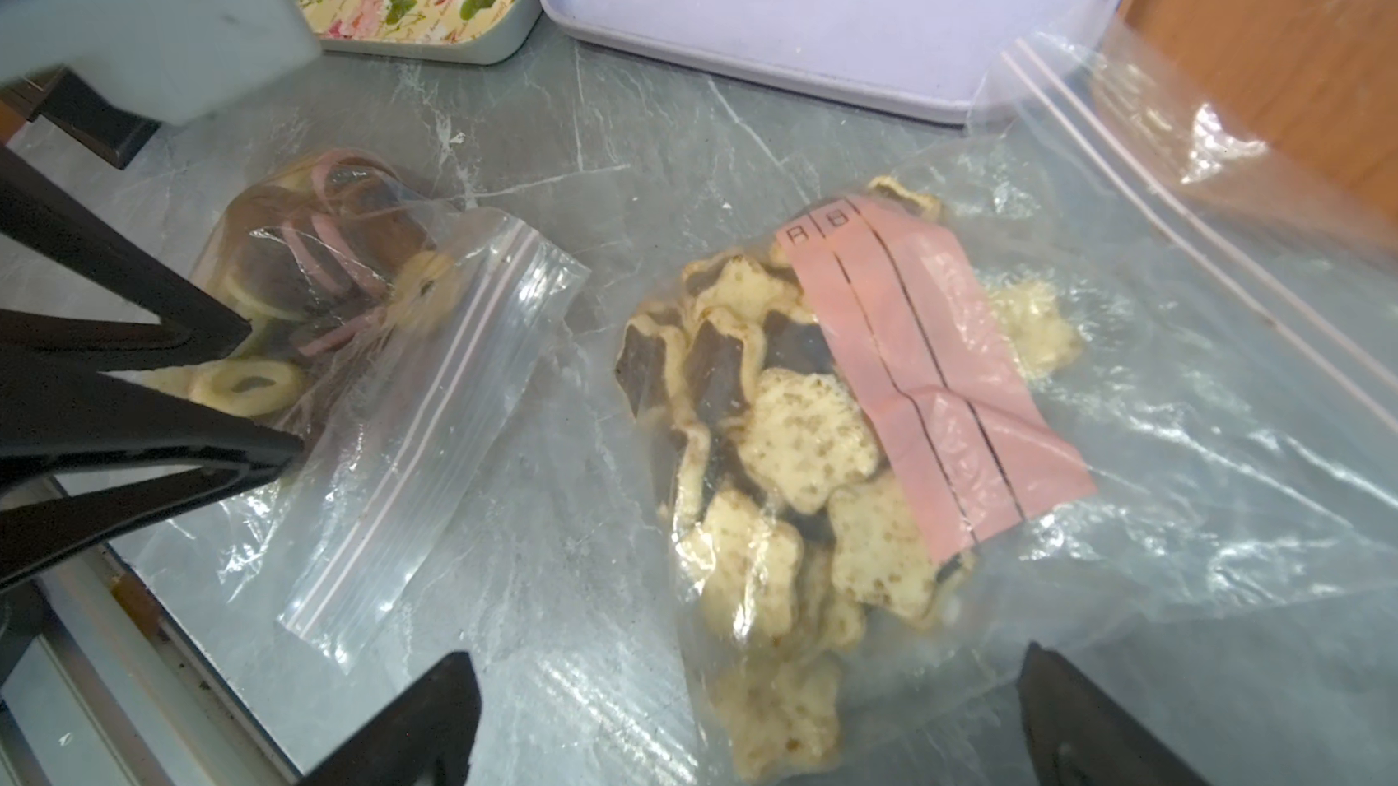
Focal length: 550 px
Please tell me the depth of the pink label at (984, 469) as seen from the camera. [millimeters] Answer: 116
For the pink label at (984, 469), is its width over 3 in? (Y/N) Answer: N
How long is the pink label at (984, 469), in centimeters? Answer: 8.3
